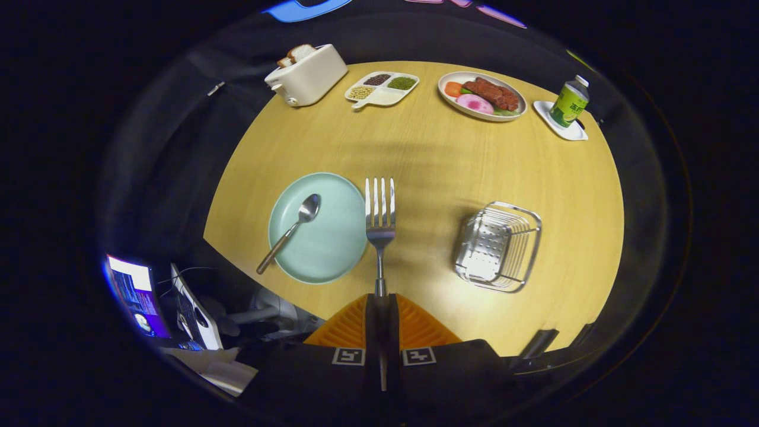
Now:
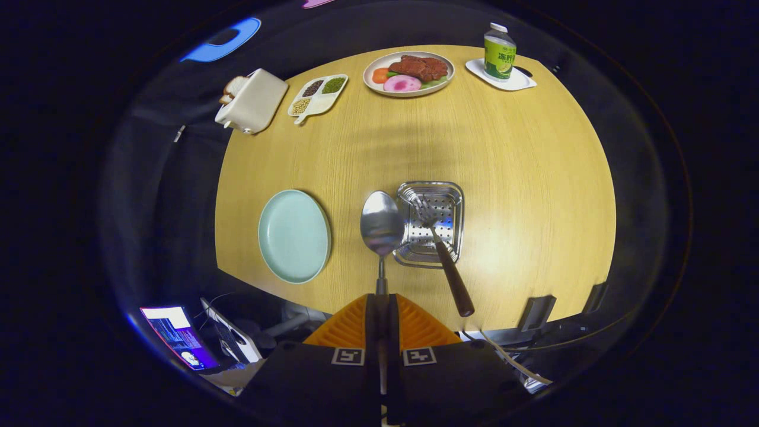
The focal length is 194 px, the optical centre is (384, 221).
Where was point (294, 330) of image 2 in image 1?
[259, 322]
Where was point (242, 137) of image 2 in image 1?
[280, 108]
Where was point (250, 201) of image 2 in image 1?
[269, 175]
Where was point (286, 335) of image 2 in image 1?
[251, 325]
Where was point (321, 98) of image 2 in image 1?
[385, 91]
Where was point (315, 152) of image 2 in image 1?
[368, 143]
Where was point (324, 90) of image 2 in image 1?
[390, 84]
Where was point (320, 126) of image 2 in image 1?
[379, 118]
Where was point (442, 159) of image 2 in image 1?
[502, 188]
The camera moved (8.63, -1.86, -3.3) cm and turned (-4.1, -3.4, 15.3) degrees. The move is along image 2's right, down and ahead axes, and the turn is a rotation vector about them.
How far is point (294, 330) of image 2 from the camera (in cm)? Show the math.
Same point in image 1: (259, 322)
Lens distortion: too large to triangulate
Depth by eye ≈ 105.2 cm
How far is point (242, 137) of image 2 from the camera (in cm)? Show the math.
Same point in image 1: (280, 108)
Lens distortion: too large to triangulate
Depth by eye ≈ 49.8 cm
